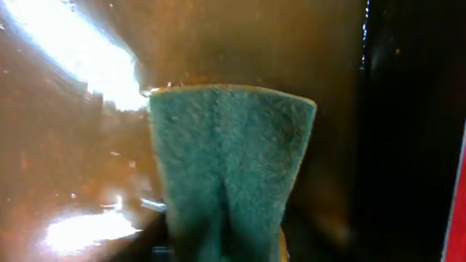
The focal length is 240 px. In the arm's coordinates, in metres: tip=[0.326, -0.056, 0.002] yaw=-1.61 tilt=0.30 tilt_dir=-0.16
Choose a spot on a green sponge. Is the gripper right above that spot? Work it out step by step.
Green sponge: pixel (231, 129)
Where the gripper would land: (231, 215)
Error right in the image: about 0.000 m
Error up in the image: about 0.037 m
Image right, in the arm's axes = (cos(yaw), sin(yaw)) = (cos(-1.61), sin(-1.61)) = (-0.039, -0.999)
Image up, in the arm's axes = (-sin(yaw), cos(yaw)) = (0.999, -0.039)
Move = error right * image right + error up * image up = 0.000 * (-0.039, -0.999) + 0.037 * (0.999, -0.039) = (0.037, -0.001) m
New position = tip + move = (0.326, -0.056) + (0.037, -0.001) = (0.363, -0.057) m
Distance to move = sqrt(0.037^2 + (-0.001)^2) = 0.037 m
Lined up (within 0.02 m)? 0.037 >= 0.02, so no
